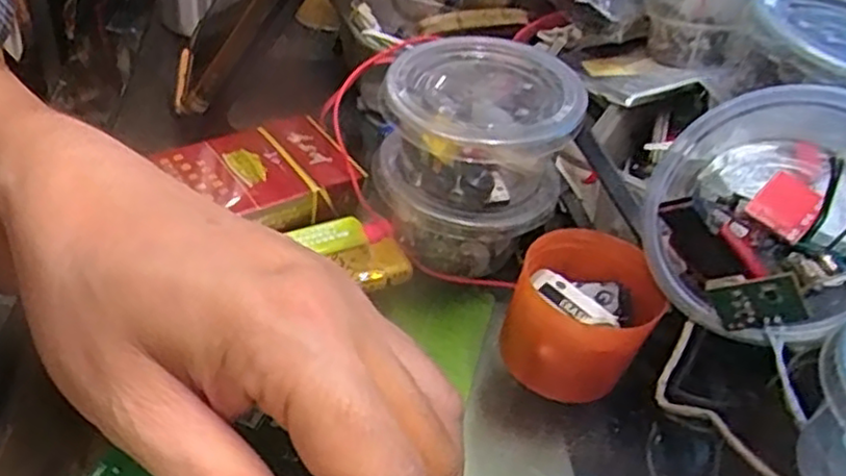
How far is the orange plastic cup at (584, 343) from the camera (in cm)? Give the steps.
Endpoints: (612, 235), (555, 401)
Actual size ~ 6.8 cm
Apparent size = sqrt((612 - 555)**2 + (401 - 235)**2) = 176 px
Focal length ~ 720 px
Distance from the camera = focal length * actual size / apparent size = 720 * 6.8 / 176 = 27.8 cm
